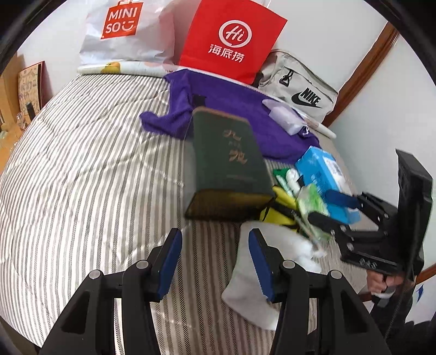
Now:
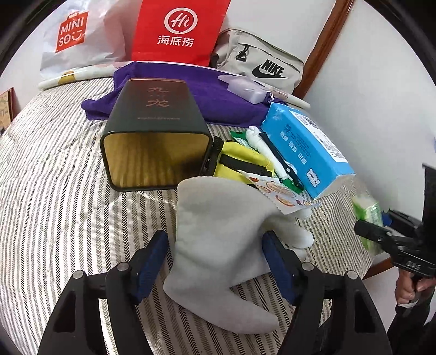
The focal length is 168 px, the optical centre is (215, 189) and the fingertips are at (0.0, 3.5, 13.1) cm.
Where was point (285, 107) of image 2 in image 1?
[319, 151]
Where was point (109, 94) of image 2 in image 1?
[173, 113]
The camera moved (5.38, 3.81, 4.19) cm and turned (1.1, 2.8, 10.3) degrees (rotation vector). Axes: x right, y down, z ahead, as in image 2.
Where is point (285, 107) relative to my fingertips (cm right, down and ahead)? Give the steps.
In image 1: (319, 151)
Lens distortion: too large to triangulate
Estimated depth ≈ 23.4 cm
Right of the camera ≈ 11.4 cm
Down from the camera ≈ -13.5 cm
From the fingertips = (right, down, depth) − fingertips = (11.4, -13.5, 23.4) − (0.0, 3.5, 13.1) = (11.4, -17.0, 10.3) cm
Between the fingers? no
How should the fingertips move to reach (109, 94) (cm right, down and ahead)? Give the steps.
In image 1: (173, 113)
Lens distortion: too large to triangulate
Estimated depth ≈ 15.6 cm
Right of the camera ≈ -13.5 cm
Down from the camera ≈ -12.1 cm
From the fingertips = (right, down, depth) − fingertips = (-13.5, -12.1, 15.6) − (0.0, 3.5, 13.1) = (-13.5, -15.6, 2.5) cm
Between the fingers? no
